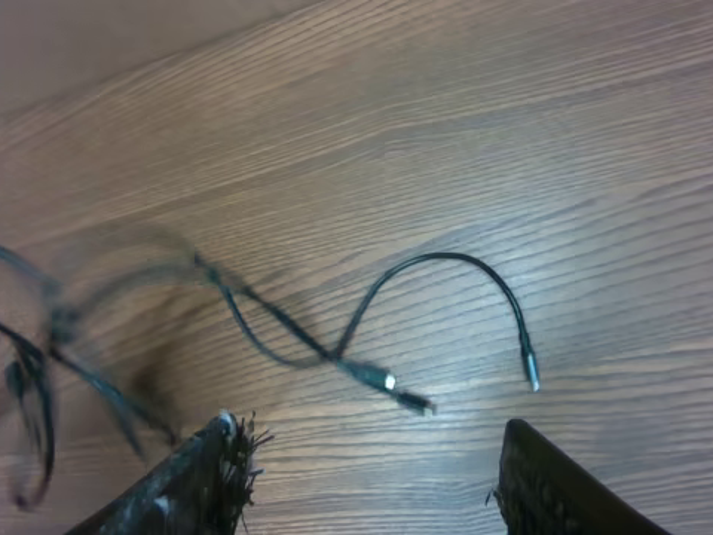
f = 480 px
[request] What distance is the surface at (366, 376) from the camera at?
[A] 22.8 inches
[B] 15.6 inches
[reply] B
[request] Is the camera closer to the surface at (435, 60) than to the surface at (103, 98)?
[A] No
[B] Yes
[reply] B
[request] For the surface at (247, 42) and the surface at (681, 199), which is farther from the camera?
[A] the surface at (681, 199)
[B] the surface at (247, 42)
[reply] B
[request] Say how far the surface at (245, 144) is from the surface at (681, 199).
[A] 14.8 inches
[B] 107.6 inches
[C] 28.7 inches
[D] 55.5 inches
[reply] A
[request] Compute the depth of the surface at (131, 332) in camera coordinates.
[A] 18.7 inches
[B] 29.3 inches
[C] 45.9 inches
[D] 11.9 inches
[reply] A
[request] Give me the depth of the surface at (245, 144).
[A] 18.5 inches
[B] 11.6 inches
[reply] A
